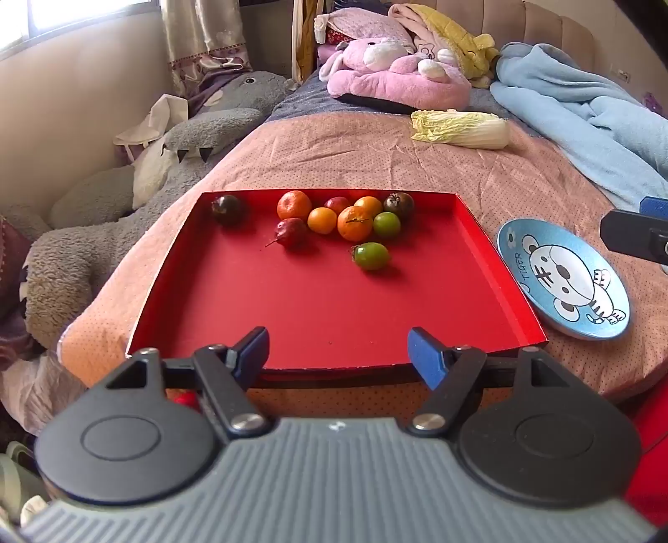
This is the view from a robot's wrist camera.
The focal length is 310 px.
the surface at 107,369 or the surface at 413,92 farther away: The surface at 413,92.
proximity winner the surface at 227,113 vs the surface at 261,303: The surface at 261,303.
closer one (the surface at 184,282, the surface at 287,401): The surface at 287,401.
spatial distance the surface at 413,92 to the surface at 335,286: 54.7cm.
the surface at 335,286 range from camera: 29.8cm.
